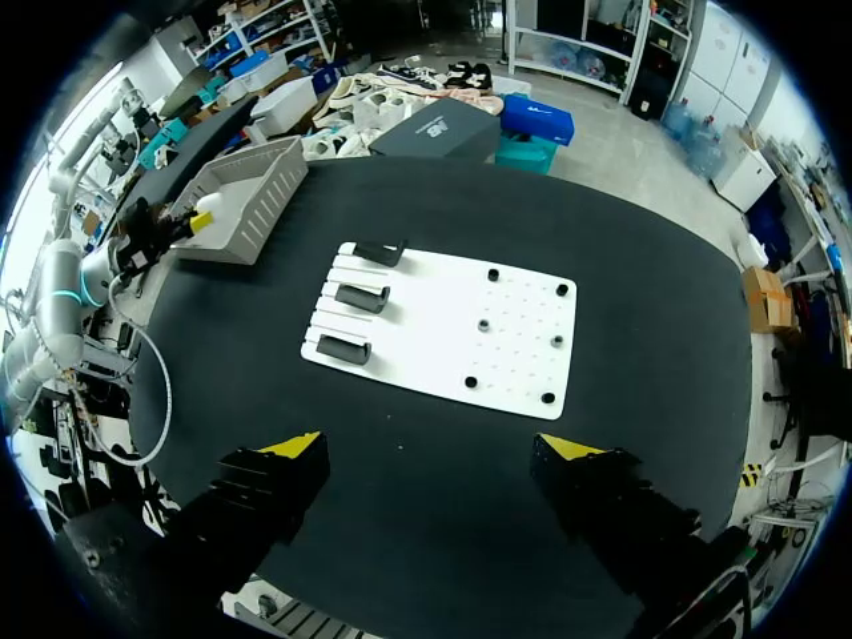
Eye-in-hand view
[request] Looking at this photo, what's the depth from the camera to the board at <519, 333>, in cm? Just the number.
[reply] 28.6
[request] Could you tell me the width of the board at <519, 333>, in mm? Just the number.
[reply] 158
